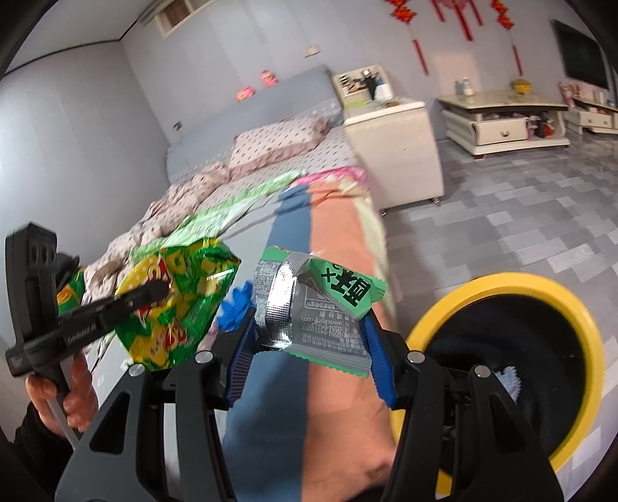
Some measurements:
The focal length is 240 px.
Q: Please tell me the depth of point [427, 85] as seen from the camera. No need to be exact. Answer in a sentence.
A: The range from the camera to point [427, 85] is 1.7 m.
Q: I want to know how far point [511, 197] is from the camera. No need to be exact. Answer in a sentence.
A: Point [511, 197] is at a depth of 1.0 m.
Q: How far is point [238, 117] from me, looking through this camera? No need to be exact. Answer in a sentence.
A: By my estimate, point [238, 117] is 1.9 m from the camera.
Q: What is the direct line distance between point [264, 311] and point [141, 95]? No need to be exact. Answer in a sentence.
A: The Euclidean distance from point [264, 311] to point [141, 95] measures 3.3 m.
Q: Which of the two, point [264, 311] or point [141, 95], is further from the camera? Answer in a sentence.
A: Between point [264, 311] and point [141, 95], the object deeper in the scene is point [141, 95].
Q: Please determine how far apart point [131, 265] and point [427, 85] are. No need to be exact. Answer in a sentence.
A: The distance of point [131, 265] from point [427, 85] is about 2.8 m.
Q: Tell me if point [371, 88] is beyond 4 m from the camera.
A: No.
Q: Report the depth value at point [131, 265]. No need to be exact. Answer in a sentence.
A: From the viewpoint of this photo, point [131, 265] is 1.0 m away.
